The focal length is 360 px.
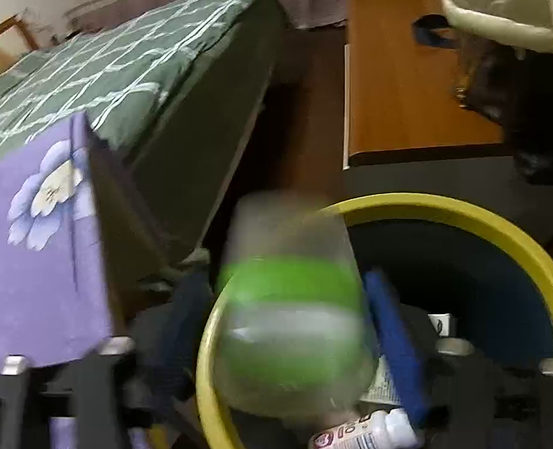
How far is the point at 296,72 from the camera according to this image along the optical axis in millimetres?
2047

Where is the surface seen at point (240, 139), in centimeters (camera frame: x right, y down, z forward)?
(-12.3, -29.0, 120.8)

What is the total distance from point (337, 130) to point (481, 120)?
1122 millimetres

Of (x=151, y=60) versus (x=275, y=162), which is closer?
(x=151, y=60)

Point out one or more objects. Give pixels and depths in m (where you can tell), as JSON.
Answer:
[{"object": "wooden desk", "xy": [405, 85], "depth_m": 0.588}, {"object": "small white bottle", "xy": [364, 441], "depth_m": 0.227}, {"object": "clear plastic bottle", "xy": [296, 321]}, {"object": "yellow-rimmed bin", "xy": [546, 268], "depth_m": 0.180}]

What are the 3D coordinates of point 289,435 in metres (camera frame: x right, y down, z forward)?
(0.010, 0.175, 0.263)

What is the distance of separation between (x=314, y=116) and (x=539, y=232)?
4.398 ft

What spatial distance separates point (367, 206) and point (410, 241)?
0.045 metres

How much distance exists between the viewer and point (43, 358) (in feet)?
0.560

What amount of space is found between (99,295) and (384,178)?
42.2 centimetres

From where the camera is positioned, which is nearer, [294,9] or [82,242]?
[82,242]

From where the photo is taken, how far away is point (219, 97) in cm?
108.4

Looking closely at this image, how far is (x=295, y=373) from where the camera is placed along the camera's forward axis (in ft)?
0.312

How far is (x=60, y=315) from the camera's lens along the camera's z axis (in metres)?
0.190

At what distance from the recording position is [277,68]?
2.149 metres

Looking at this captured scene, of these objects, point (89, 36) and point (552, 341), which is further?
point (89, 36)

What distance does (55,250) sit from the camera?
23.4cm

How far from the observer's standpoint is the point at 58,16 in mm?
2499
